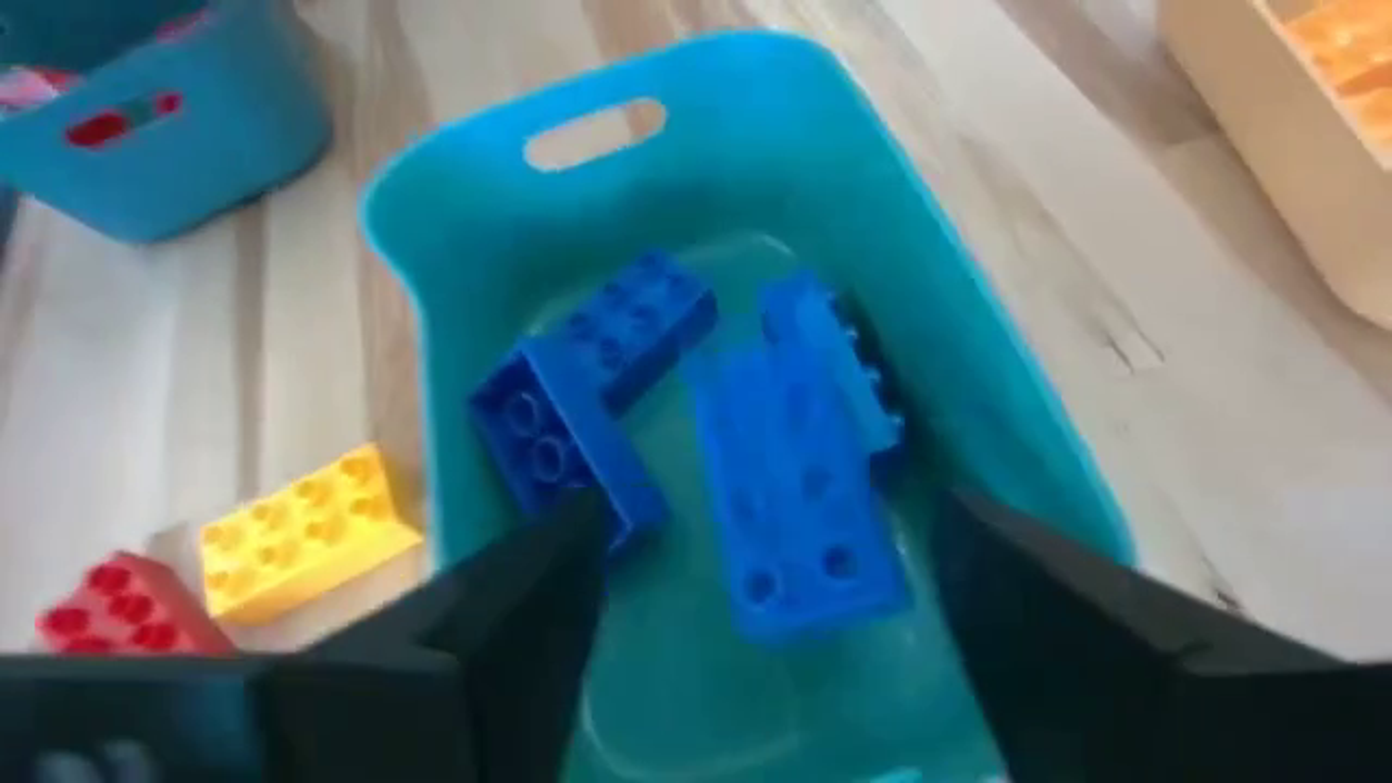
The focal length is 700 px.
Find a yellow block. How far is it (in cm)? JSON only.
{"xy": [320, 531], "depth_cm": 22.1}
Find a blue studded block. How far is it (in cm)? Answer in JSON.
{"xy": [814, 573], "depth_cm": 16.6}
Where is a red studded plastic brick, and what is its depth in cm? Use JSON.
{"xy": [133, 612], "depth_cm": 21.8}
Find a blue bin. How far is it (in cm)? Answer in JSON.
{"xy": [209, 90], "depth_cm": 28.9}
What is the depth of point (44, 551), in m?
0.262
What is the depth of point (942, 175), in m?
0.273
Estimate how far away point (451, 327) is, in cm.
22.6
